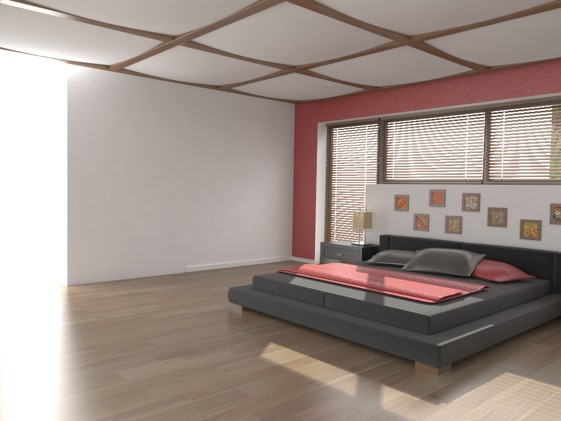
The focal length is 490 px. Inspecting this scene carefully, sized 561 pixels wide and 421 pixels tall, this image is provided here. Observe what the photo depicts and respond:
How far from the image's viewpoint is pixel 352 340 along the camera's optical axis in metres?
3.43

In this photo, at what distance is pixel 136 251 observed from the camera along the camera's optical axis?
590cm

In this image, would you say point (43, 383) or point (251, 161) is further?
point (251, 161)

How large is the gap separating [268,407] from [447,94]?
4389 millimetres

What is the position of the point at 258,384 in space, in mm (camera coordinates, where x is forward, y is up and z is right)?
(2768, -991, -123)

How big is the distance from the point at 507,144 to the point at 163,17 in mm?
3815

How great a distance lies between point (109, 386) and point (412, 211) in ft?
13.7

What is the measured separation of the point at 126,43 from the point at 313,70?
194 centimetres

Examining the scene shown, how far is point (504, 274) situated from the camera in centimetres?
435

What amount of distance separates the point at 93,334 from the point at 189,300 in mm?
1262

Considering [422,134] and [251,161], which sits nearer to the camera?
[422,134]

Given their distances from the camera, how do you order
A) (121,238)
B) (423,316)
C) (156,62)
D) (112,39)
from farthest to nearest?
1. (121,238)
2. (156,62)
3. (112,39)
4. (423,316)

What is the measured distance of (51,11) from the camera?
3496 millimetres

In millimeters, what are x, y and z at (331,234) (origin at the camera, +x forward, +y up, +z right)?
(7233, -363, 754)

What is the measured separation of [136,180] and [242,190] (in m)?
1.60

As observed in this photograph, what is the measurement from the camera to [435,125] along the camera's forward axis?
233 inches

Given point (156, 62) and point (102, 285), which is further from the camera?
point (102, 285)

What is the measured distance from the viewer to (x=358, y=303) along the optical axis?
11.7 feet

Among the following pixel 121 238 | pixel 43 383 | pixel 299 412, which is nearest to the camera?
pixel 299 412

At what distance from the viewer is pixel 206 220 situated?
21.5ft

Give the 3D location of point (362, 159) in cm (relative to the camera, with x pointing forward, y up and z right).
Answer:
(679, 72, 115)

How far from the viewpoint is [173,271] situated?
626 centimetres

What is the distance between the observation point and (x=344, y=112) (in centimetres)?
679
